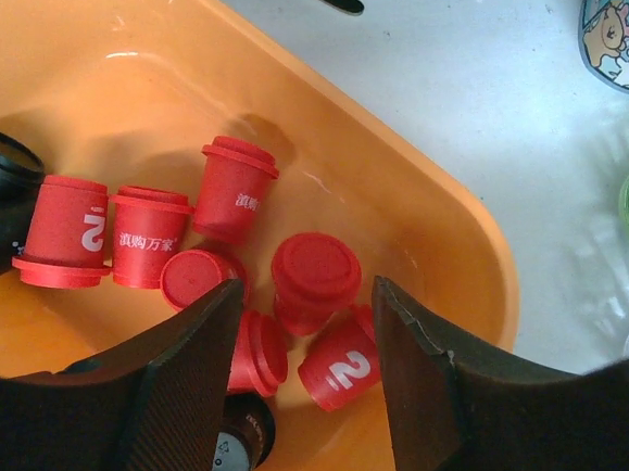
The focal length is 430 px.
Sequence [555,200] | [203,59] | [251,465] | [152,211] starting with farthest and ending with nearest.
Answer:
[555,200] → [203,59] → [152,211] → [251,465]

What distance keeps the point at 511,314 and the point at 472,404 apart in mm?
99

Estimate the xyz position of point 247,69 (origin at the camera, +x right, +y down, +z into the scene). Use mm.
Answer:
(-29, -72, 185)

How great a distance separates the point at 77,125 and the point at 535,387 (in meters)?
0.236

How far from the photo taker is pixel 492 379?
0.206 feet

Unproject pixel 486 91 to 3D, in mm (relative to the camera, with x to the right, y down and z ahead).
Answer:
(94, -79, 235)

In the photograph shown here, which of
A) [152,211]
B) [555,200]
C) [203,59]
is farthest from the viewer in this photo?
[555,200]

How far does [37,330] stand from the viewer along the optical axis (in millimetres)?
184

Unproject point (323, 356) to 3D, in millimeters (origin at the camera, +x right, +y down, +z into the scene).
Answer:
(4, 50, 176)

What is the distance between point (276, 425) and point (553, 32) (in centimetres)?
25.9

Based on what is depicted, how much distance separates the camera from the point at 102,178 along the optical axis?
0.213 metres

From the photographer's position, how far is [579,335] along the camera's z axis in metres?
0.216

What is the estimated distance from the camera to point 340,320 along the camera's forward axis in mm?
194

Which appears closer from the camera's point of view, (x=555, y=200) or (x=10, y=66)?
(x=10, y=66)

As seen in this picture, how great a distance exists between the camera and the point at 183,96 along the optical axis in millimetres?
221

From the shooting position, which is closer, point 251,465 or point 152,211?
point 251,465

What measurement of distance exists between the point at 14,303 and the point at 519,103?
0.272 m

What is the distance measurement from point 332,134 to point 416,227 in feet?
0.183

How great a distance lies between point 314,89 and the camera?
16.0 centimetres

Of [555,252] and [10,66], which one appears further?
[555,252]

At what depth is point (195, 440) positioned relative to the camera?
92 millimetres

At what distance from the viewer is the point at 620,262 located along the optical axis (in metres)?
0.224

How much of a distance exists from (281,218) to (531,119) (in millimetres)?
147
